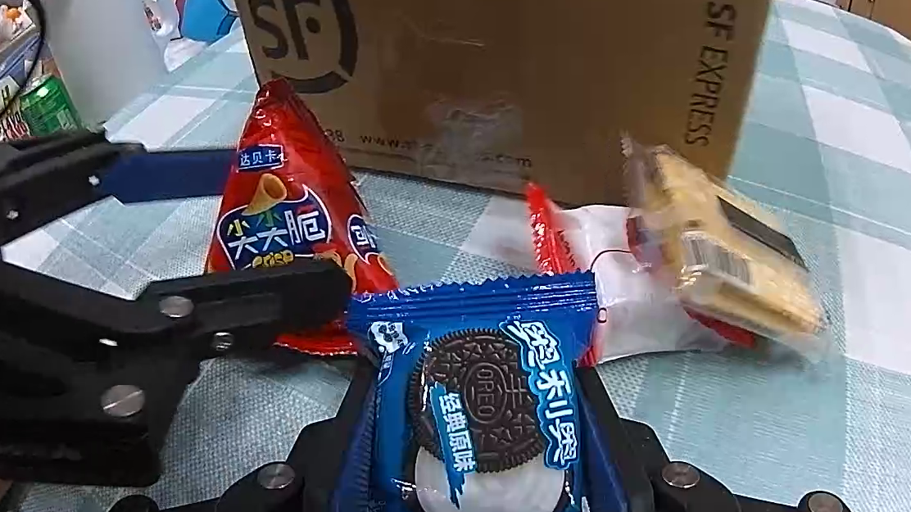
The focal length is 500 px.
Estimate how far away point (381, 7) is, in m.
0.161
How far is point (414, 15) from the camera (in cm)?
16.0
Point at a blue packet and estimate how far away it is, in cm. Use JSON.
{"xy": [473, 416], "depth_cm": 8.2}
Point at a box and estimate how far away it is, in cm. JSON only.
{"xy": [495, 65], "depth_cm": 16.6}
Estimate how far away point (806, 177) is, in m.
0.215
